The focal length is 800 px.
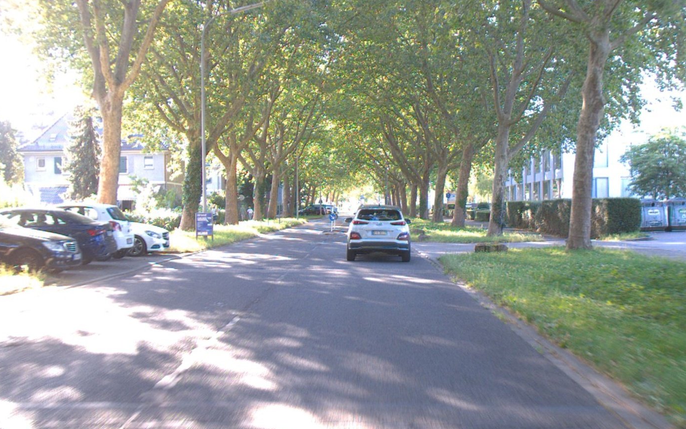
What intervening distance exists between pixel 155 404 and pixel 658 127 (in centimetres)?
7171

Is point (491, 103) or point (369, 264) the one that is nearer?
point (369, 264)

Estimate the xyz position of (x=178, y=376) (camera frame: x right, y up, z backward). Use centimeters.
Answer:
(-150, -141, -745)

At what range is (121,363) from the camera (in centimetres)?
802

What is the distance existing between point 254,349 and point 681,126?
72.4 m

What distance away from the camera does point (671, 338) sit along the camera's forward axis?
8621mm

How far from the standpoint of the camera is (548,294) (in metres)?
13.0

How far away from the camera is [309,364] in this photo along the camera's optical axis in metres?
7.89

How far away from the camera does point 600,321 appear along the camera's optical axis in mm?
9846

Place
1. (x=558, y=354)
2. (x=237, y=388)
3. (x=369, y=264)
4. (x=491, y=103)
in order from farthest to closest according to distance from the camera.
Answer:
(x=491, y=103) → (x=369, y=264) → (x=558, y=354) → (x=237, y=388)

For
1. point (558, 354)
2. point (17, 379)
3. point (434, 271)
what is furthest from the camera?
point (434, 271)

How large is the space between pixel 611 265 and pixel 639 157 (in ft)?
192

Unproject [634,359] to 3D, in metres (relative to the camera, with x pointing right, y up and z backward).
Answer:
(2.83, -1.34, -7.68)

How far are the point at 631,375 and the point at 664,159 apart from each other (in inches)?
2694

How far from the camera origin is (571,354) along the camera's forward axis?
27.8 feet

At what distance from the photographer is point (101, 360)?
8.19m

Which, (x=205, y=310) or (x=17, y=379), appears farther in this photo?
(x=205, y=310)

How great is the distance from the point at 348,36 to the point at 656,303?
55709 millimetres

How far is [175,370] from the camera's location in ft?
24.9

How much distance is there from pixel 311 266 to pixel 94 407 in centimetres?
1422

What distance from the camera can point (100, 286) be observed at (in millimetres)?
15609

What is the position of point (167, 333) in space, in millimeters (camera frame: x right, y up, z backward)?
(-2151, -1392, -10008)

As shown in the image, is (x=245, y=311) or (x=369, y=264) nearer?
(x=245, y=311)
